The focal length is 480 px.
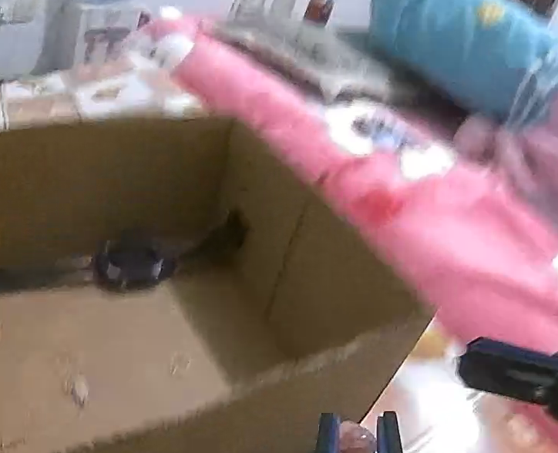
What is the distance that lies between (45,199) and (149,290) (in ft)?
0.331

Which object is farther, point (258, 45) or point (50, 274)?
point (258, 45)

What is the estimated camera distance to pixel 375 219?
0.455 meters

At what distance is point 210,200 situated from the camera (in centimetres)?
39.0

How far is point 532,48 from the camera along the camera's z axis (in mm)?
672

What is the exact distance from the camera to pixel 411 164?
55.7 centimetres

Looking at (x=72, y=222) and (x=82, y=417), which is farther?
(x=72, y=222)

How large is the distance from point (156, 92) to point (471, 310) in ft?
1.533

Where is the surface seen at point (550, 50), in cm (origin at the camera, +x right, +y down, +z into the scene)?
(43.0, -31.6, 66.0)

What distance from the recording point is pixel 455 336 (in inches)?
14.10

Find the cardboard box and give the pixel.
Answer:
[62, 437]

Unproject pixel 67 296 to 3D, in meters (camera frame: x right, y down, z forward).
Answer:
(-0.150, 0.043, 0.307)

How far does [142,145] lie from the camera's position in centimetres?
32.7

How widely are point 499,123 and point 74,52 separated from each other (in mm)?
1596

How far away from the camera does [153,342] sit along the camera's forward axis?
0.971ft

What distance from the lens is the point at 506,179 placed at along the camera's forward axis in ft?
2.179

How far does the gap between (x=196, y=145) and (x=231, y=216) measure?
62 mm

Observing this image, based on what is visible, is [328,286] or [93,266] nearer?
[328,286]
